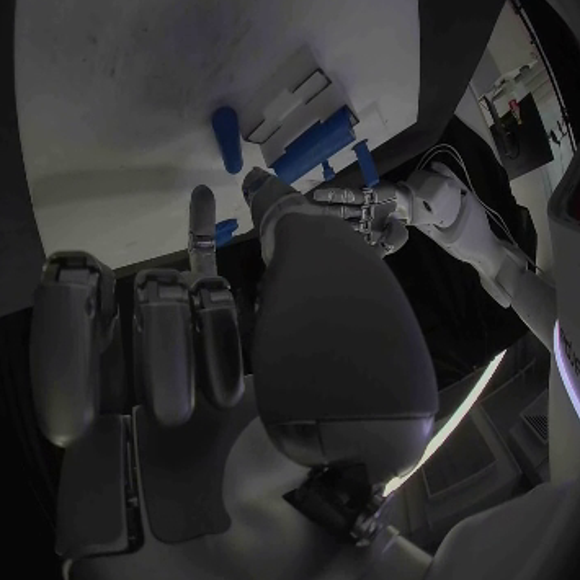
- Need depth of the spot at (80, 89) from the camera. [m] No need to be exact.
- 0.04 m
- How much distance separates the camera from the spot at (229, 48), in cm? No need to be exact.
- 7 cm
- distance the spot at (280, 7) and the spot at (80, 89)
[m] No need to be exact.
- 0.08 m
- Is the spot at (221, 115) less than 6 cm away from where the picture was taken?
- nope
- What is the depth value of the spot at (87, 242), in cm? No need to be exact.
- 13 cm
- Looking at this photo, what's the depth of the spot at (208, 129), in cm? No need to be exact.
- 11 cm
